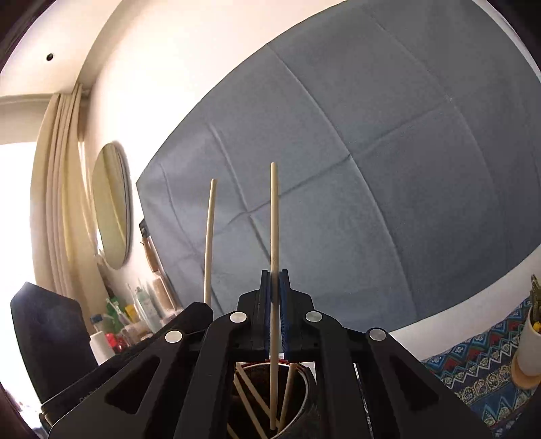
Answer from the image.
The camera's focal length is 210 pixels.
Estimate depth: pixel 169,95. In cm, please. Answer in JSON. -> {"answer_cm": 46.5}
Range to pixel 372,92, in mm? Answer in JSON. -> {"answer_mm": 249}
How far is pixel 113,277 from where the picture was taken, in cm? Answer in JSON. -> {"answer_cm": 84.4}
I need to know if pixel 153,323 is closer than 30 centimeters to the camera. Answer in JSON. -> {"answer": false}
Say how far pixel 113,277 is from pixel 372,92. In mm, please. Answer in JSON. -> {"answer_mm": 1243}
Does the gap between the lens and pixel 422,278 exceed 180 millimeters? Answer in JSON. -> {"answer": true}
